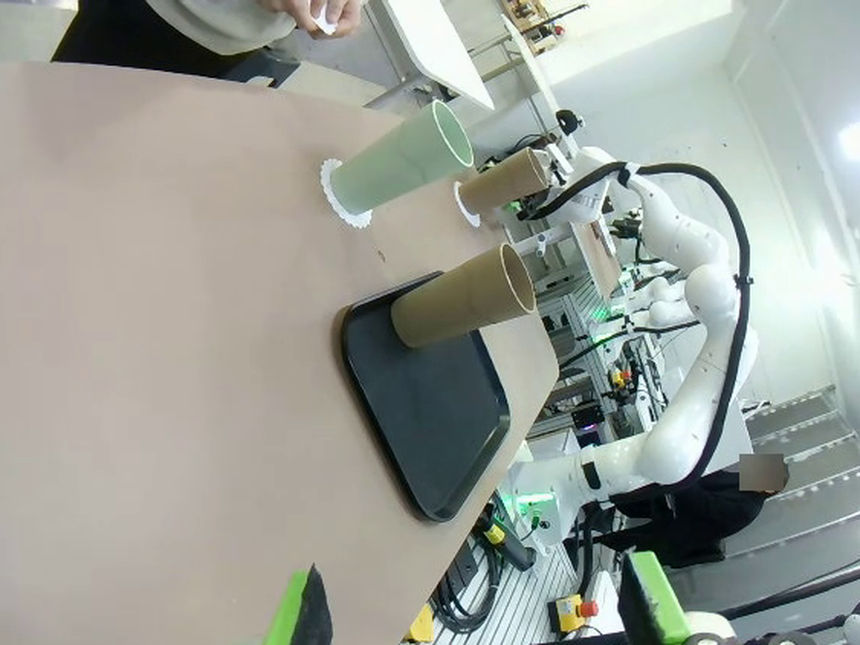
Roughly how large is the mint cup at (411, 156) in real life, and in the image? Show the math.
Physical size ≈ 17.2 cm
Opposite edges: (338, 199), (462, 128)
Apparent size = √((462 - 338)² + (199 - 128)²) = 143 px
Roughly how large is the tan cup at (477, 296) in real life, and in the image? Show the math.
Physical size ≈ 17.3 cm
Opposite edges: (397, 333), (527, 273)
Apparent size = √((527 - 397)² + (333 - 273)²) = 143 px
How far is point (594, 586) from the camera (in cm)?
128.4
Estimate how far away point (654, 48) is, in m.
3.421
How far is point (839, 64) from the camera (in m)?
2.330
